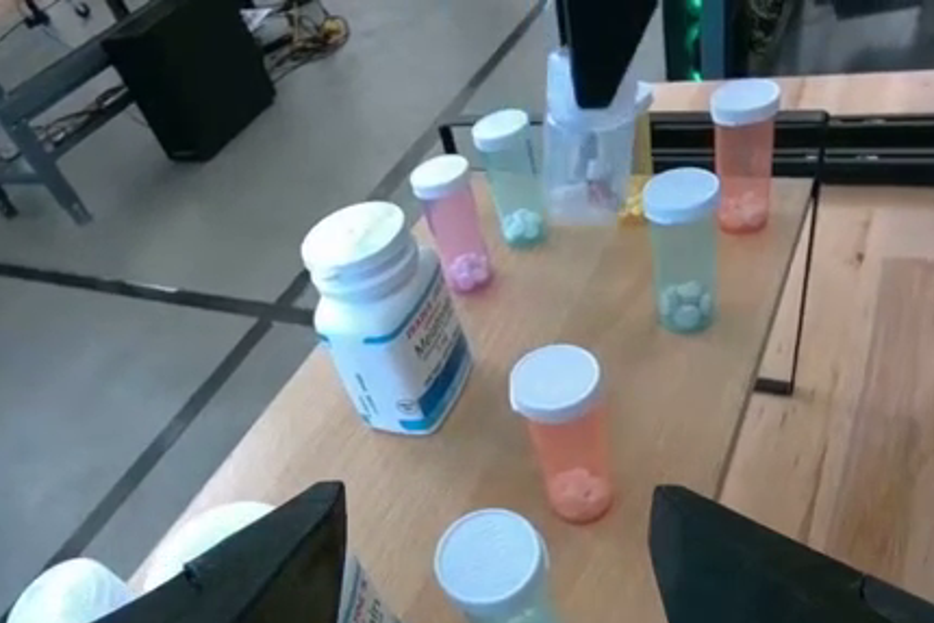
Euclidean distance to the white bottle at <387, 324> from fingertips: 14.7 centimeters
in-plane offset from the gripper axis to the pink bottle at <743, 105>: 10.9 centimeters right and 7.0 centimeters up
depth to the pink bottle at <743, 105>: 28.2 centimeters
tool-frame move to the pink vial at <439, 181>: 1.4 centimeters left, 3.9 centimeters up and 22.4 centimeters forward
